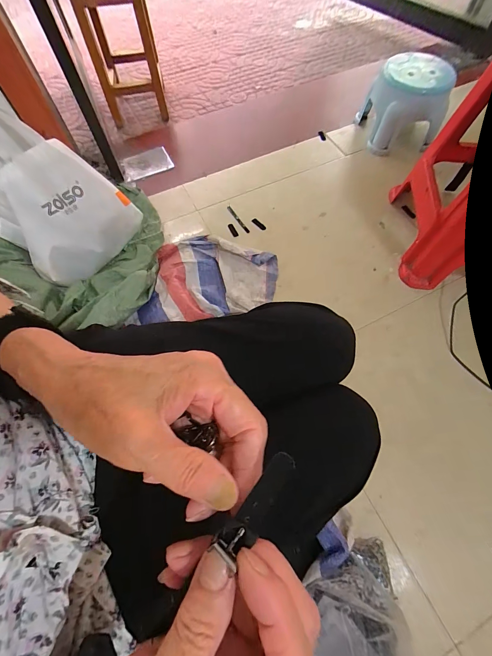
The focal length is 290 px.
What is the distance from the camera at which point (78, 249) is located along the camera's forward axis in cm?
72.7

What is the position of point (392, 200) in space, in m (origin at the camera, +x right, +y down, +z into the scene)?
(0.486, -0.423, 0.966)

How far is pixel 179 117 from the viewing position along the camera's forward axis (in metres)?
1.179

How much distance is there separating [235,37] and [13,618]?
211.9cm

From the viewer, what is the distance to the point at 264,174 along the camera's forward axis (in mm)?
1021

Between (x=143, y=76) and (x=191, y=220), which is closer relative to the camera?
(x=191, y=220)

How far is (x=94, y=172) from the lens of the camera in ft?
2.355

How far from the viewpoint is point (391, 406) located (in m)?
0.675

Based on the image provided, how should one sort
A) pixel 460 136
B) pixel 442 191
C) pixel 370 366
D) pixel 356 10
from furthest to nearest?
pixel 356 10 → pixel 442 191 → pixel 460 136 → pixel 370 366

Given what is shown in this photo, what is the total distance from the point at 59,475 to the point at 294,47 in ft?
6.838

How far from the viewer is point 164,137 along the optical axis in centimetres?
110.6

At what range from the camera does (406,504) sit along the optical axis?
0.604 m

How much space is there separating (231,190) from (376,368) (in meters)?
0.731

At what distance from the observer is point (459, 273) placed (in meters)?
0.839

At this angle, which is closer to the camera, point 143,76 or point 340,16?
point 143,76

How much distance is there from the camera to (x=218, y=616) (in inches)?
4.83

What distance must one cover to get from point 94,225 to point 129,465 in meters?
0.759

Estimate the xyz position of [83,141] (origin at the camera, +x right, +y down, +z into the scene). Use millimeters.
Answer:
(-604, -693, 1081)

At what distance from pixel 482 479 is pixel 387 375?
0.268 metres

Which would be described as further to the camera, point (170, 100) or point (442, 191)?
point (170, 100)

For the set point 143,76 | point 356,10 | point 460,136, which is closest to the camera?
point 460,136

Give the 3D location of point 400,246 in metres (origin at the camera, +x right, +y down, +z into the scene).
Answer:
(0.474, -0.251, 0.896)

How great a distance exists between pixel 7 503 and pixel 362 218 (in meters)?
1.036
